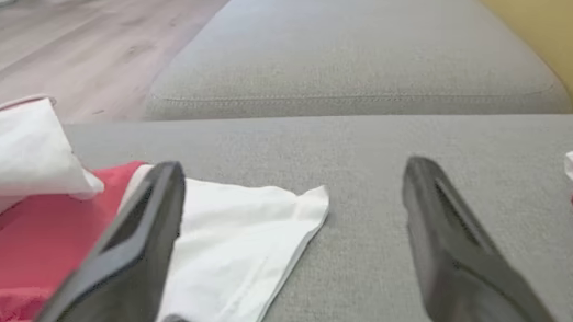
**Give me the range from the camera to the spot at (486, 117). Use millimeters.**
479 mm.

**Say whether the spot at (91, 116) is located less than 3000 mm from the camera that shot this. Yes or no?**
Yes.

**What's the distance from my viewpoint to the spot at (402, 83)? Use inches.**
26 in.

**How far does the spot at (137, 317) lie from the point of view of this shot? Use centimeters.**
9 cm.

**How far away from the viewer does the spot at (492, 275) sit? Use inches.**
3 in.

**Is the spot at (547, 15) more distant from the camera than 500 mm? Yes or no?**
Yes.

